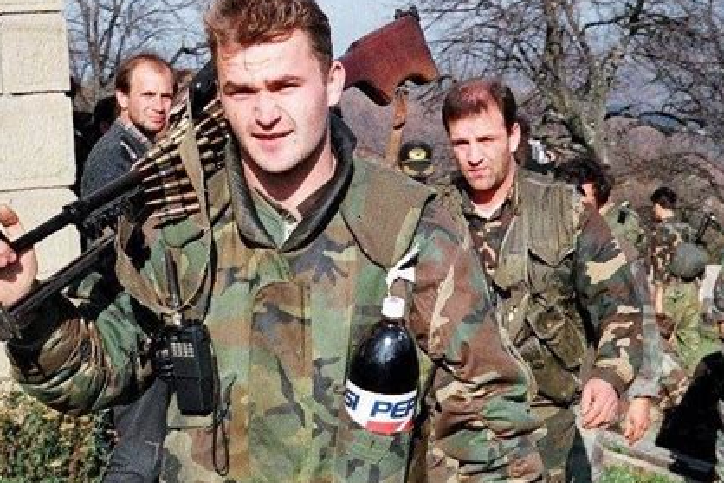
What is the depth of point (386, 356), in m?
3.119
